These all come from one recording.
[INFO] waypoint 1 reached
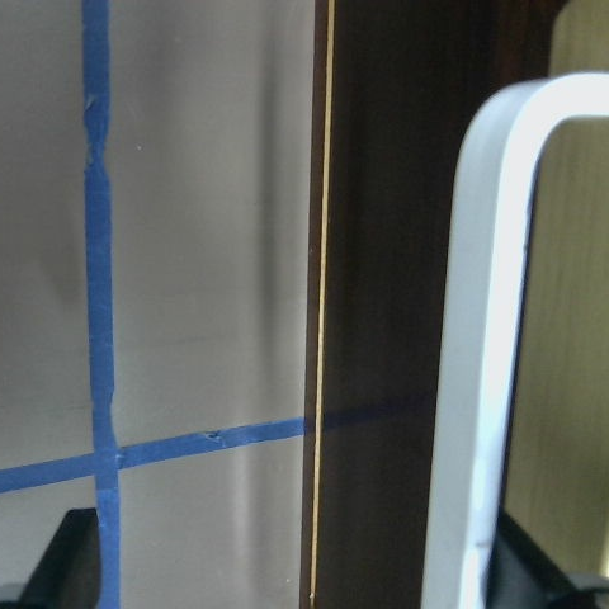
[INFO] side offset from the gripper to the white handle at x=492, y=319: right: 4.7 centimetres
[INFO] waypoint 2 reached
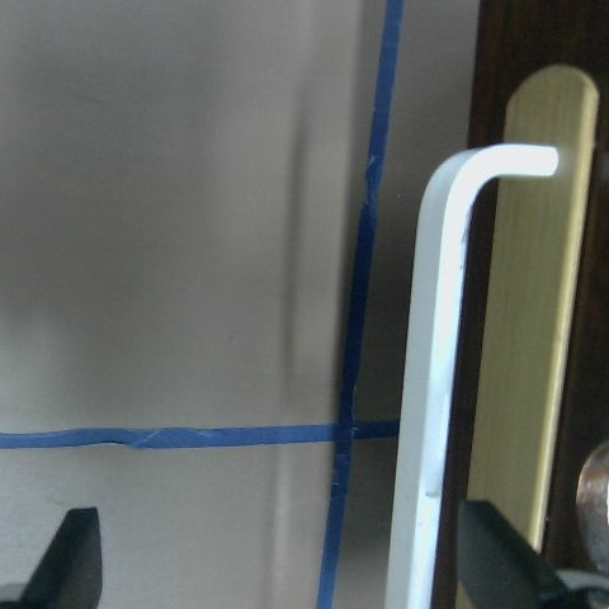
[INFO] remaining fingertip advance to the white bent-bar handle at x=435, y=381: 1.7 centimetres
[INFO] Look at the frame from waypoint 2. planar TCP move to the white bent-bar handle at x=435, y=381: right: 4.8 centimetres, up: 3.4 centimetres
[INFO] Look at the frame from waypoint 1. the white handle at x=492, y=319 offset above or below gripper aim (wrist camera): up: 5.7 centimetres
